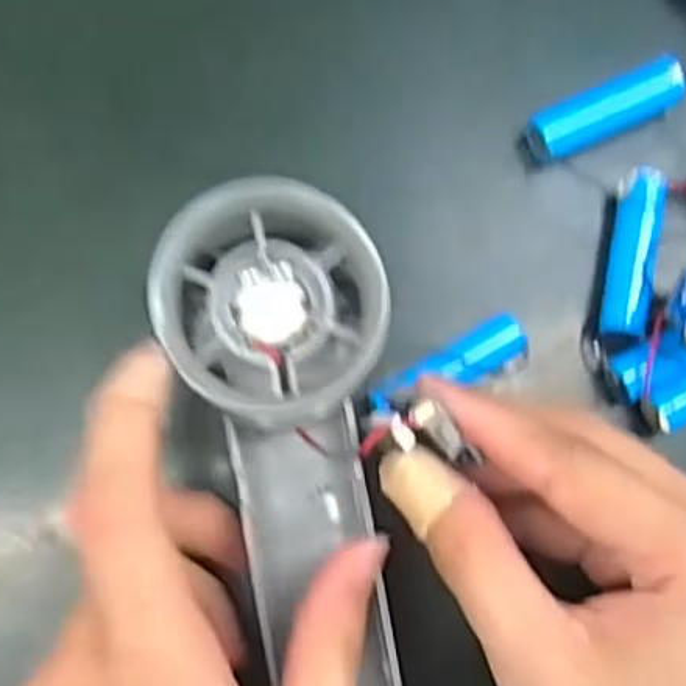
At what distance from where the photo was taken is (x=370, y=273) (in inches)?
9.15

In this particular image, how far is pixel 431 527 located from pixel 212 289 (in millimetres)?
82

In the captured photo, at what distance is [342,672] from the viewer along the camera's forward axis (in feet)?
0.712

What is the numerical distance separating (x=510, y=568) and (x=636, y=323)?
0.329 feet

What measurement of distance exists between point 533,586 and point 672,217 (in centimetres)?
14.8

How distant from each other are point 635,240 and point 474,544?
119mm

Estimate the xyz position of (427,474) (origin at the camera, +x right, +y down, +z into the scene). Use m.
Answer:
(0.022, 0.034, 0.223)

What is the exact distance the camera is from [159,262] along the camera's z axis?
0.228 meters

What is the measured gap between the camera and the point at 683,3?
12.17 inches

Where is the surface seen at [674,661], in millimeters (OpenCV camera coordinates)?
(76, 73, 196)

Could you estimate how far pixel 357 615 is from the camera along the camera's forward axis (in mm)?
225

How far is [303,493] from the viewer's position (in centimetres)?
24.8

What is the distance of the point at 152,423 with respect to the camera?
8.11 inches

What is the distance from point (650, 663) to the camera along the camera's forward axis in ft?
0.651

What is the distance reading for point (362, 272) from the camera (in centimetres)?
23.3

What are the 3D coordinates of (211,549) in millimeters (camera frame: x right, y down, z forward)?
(-36, 58, 249)
